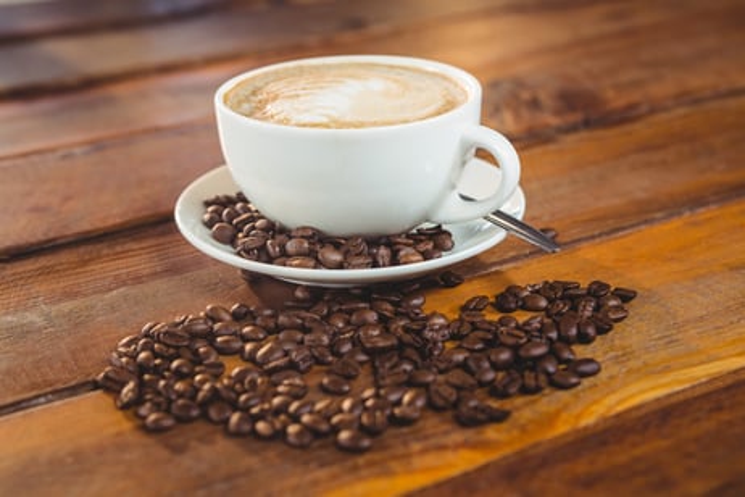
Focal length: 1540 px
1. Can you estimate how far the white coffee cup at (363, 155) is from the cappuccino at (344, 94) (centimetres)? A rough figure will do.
5
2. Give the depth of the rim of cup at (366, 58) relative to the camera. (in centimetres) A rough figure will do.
69
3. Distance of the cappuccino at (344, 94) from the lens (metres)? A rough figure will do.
0.65
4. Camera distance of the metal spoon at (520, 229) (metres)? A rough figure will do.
0.63
